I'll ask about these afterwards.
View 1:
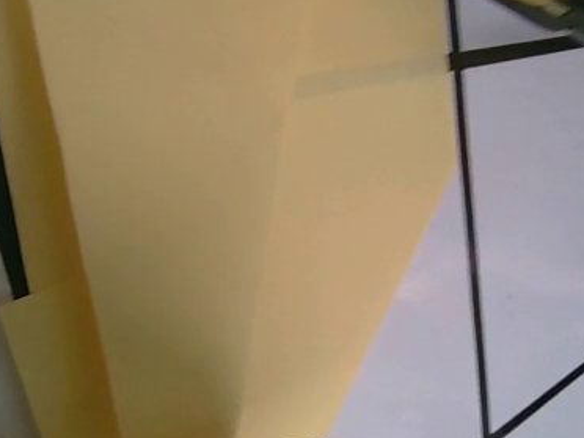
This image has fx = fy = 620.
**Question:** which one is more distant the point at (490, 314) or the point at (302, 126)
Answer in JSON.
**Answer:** {"result": "point at (490, 314)"}

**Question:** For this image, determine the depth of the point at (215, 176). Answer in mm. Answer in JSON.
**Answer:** {"result_mm": 106}

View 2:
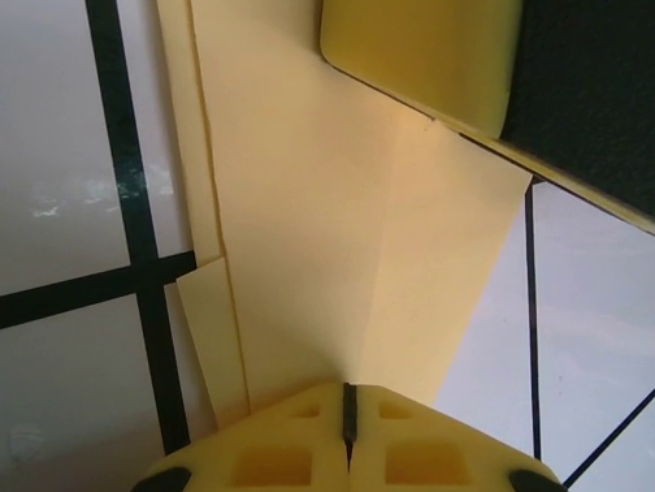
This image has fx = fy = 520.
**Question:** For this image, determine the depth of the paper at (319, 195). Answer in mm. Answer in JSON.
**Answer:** {"result_mm": 90}

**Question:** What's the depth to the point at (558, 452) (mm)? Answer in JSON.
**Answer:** {"result_mm": 158}

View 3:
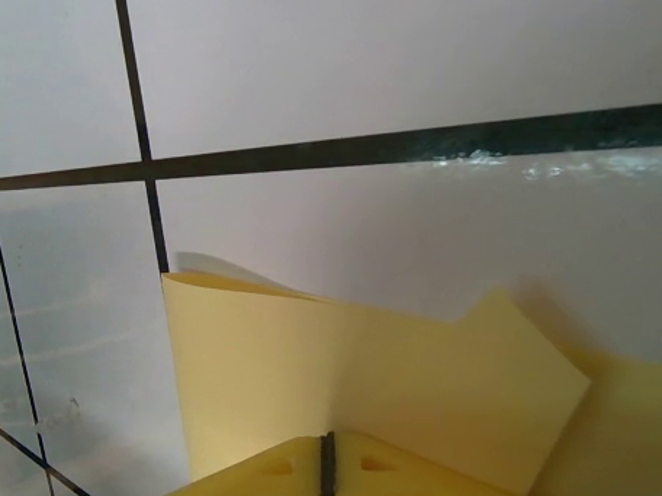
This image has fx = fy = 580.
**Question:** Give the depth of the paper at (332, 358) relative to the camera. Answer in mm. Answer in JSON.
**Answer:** {"result_mm": 90}

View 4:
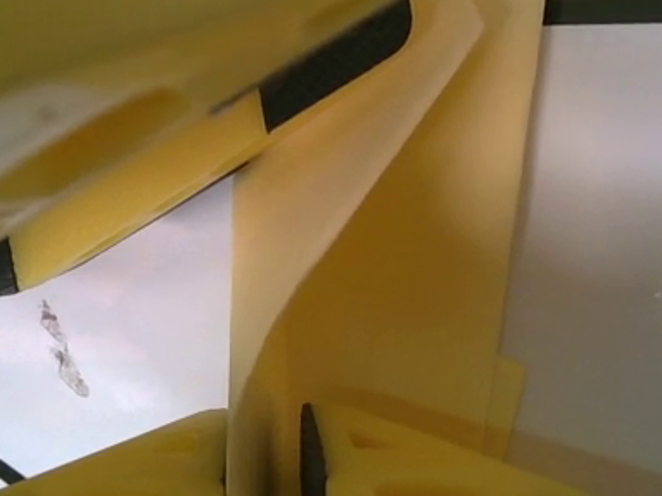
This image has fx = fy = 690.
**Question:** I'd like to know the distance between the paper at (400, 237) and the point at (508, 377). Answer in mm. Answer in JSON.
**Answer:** {"result_mm": 23}

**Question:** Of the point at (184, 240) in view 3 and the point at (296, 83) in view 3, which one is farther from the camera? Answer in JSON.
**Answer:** {"result": "point at (184, 240) in view 3"}

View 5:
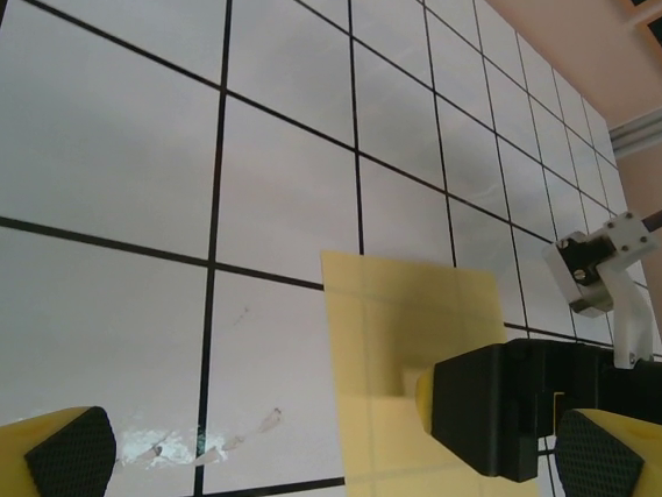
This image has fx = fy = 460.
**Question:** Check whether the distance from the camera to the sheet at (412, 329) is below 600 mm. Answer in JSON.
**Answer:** {"result": true}

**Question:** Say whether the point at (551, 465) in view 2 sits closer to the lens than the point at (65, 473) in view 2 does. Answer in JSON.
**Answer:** {"result": false}

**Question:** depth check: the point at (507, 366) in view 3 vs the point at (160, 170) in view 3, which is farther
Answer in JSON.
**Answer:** {"result": "point at (160, 170) in view 3"}

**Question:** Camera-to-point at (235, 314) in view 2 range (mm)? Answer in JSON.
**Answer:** {"result_mm": 83}

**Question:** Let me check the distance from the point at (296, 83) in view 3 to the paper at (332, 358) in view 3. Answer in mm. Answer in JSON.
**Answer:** {"result_mm": 42}

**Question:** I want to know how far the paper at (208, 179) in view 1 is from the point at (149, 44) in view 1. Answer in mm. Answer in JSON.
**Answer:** {"result_mm": 23}

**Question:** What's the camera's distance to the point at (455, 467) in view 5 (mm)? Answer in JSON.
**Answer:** {"result_mm": 287}

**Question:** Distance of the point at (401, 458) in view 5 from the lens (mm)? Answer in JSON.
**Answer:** {"result_mm": 259}

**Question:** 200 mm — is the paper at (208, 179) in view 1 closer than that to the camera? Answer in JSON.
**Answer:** {"result": true}

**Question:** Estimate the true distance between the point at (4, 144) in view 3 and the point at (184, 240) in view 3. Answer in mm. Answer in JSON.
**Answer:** {"result_mm": 89}

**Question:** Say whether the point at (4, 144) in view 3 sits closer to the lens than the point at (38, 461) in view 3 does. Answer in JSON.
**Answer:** {"result": true}

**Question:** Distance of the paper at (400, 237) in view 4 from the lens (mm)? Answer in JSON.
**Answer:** {"result_mm": 97}

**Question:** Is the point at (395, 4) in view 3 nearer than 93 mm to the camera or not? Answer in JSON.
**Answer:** {"result": true}

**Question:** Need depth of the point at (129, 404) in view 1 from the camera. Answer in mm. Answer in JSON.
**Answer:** {"result_mm": 100}

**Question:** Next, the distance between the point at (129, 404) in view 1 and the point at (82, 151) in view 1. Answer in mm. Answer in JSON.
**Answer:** {"result_mm": 41}

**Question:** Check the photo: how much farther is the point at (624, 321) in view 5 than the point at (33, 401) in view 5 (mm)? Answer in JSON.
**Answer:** {"result_mm": 64}

